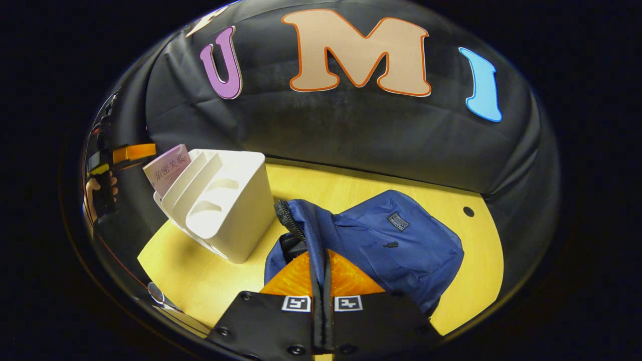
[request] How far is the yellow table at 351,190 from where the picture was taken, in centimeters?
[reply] 51.3 centimeters.
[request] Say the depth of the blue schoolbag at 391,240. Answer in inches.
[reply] 12.6 inches.
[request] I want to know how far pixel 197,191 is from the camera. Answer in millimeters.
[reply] 341 millimeters.
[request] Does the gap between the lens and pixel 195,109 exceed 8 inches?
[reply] Yes.
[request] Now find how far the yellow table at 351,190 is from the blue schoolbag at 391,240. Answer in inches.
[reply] 9.3 inches.
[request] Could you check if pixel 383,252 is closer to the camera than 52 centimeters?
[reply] Yes.
